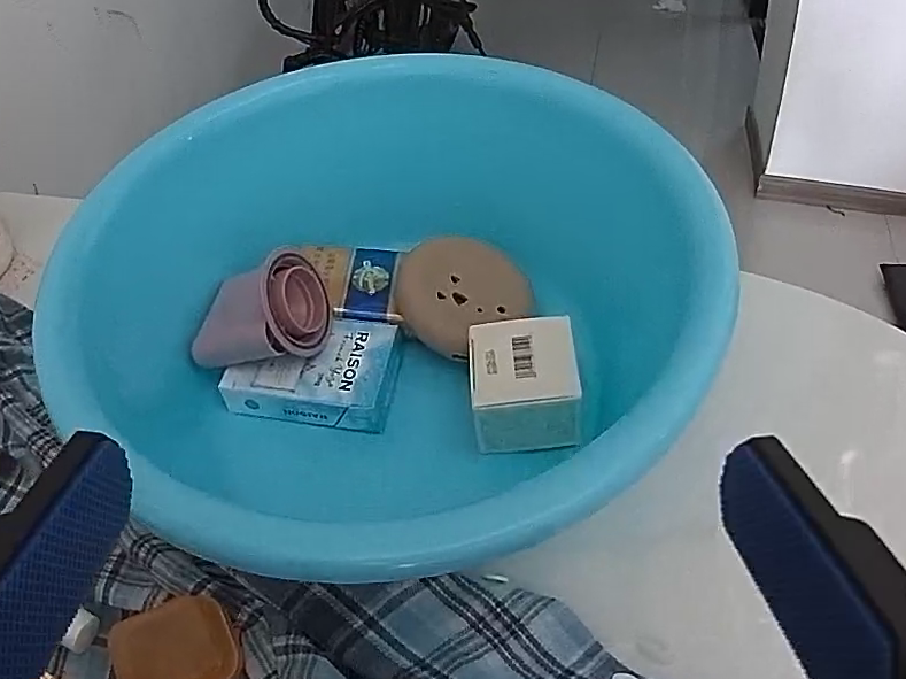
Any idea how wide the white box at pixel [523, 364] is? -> About 5.0 centimeters
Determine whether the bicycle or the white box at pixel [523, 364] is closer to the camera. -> The white box
